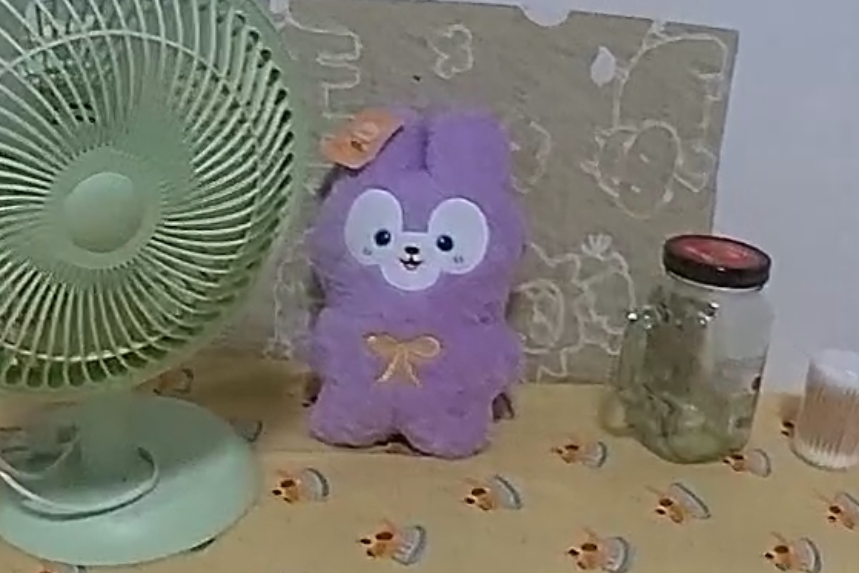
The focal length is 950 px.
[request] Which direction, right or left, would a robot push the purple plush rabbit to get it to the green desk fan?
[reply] left
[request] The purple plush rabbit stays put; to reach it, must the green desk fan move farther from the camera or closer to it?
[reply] farther
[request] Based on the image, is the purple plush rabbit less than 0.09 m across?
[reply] no
